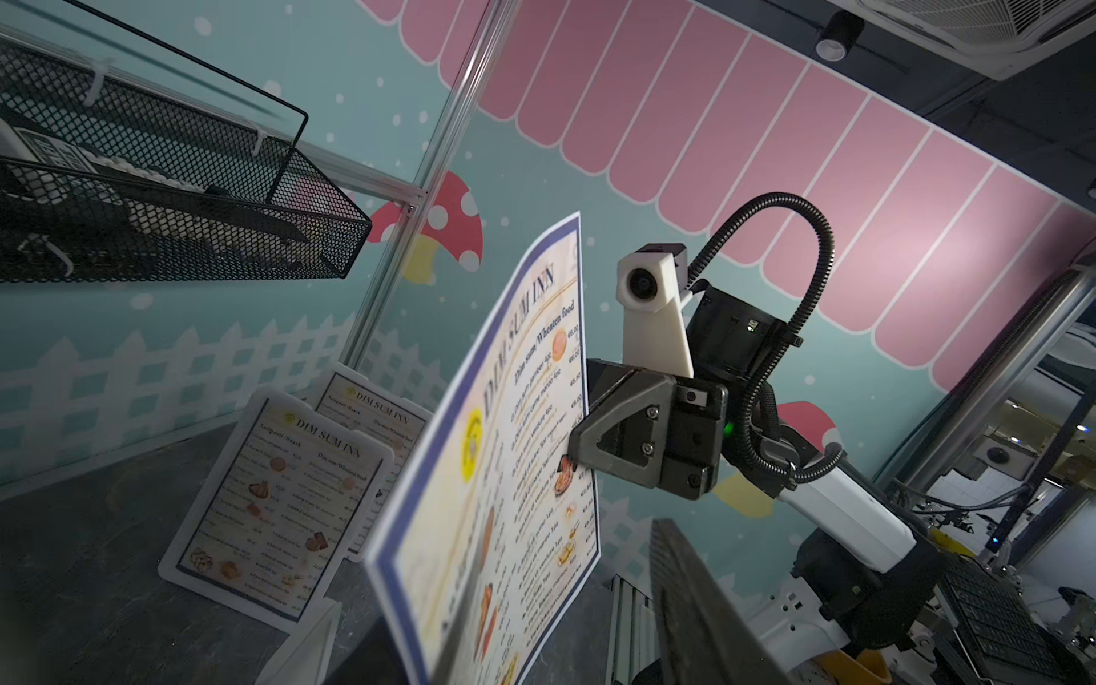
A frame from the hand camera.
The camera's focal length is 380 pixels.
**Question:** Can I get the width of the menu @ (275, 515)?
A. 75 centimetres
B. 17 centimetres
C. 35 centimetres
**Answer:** B

